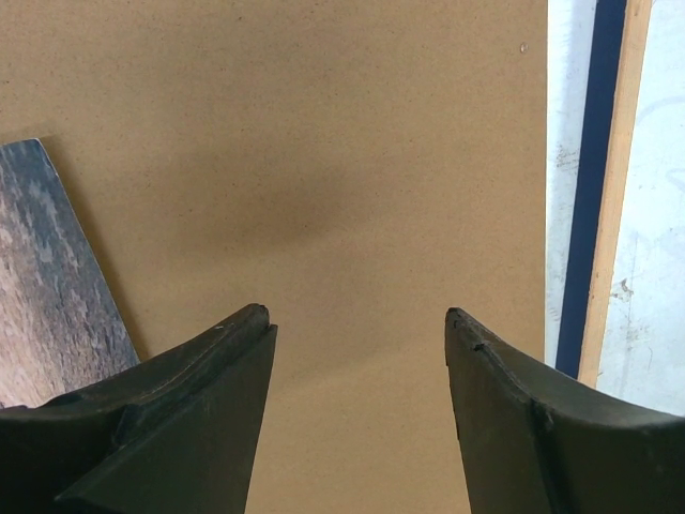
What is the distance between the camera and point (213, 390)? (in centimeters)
9.7 centimeters
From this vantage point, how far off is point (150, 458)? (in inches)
2.8 inches
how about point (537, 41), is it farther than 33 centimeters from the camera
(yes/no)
No
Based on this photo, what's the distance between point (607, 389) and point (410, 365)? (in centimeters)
15.1 centimeters
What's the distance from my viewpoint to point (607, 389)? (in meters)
0.295 meters
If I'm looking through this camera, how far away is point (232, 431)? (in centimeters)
11.0 centimeters
